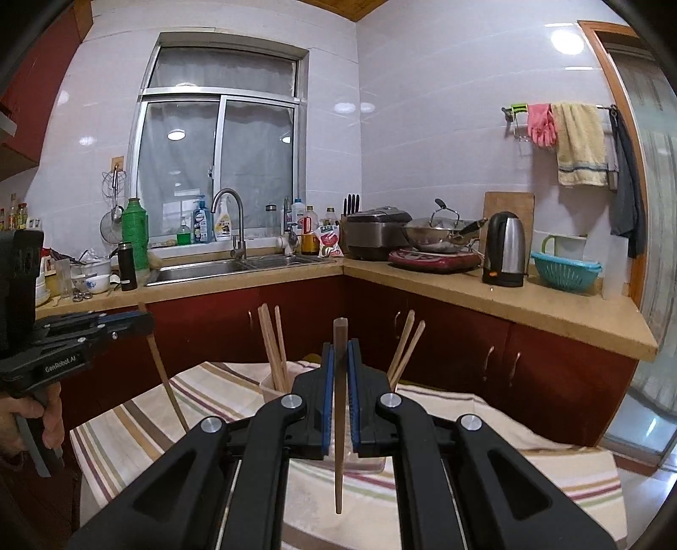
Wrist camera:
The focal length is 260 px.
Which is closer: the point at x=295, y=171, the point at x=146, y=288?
The point at x=146, y=288.
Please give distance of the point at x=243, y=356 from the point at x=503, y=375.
0.87 metres.
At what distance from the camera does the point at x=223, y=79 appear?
1.24 metres.
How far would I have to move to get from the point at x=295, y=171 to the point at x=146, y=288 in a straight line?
1.26 metres.
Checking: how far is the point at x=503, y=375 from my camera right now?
0.55 metres.
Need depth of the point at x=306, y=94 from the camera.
1.42 metres.
